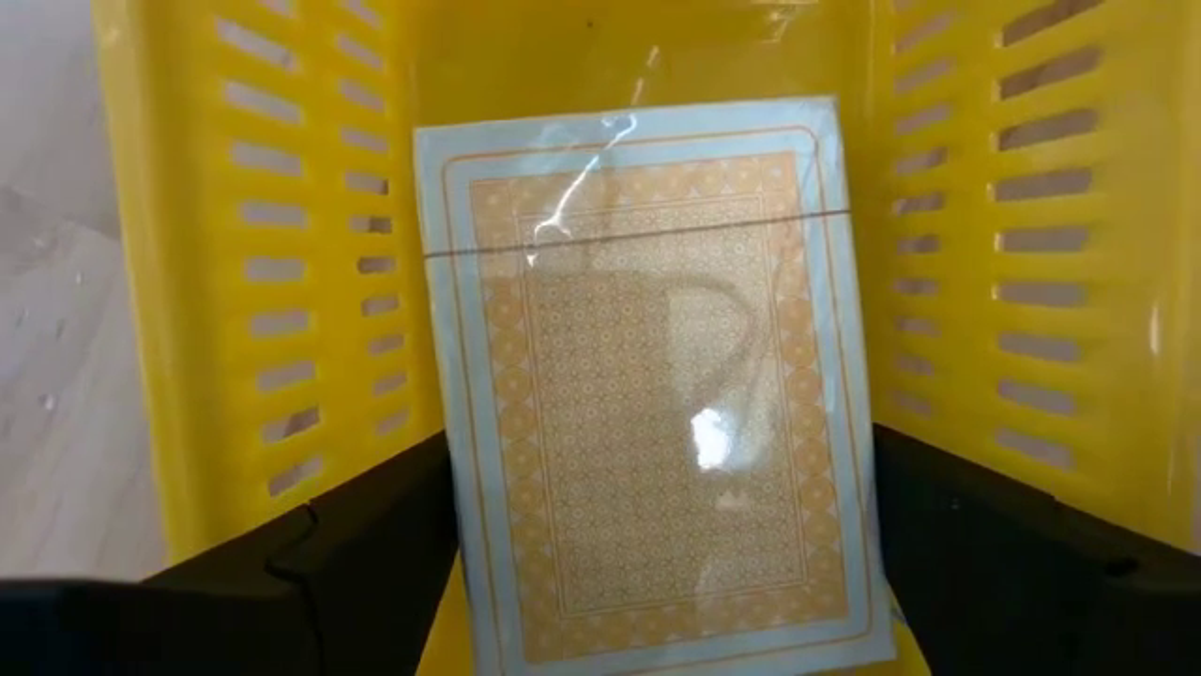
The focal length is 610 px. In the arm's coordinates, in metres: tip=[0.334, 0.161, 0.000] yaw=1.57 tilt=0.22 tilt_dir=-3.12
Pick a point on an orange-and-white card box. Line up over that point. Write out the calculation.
Orange-and-white card box: pixel (646, 376)
Spot straight below the gripper: (661, 450)
Offset right in the image ≈ -0.003 m
Offset up in the image ≈ 0.017 m
Image right, in the arm's axes = (cos(yaw), sin(yaw)) = (cos(1.57), sin(1.57)) = (0.001, 1.000)
Image up, in the arm's axes = (-sin(yaw), cos(yaw)) = (-1.000, 0.001)
Move = offset right · image right + offset up · image up = -0.003 · (0.001, 1.000) + 0.017 · (-1.000, 0.001) = (-0.017, -0.003) m
New position = tip + move = (0.334, 0.161) + (-0.017, -0.003) = (0.317, 0.158) m
Length of the move = √((-0.017)² + (-0.003)²) = 0.017 m
Lined up already (within 0.02 m)? 0.017 < 0.02, so yes
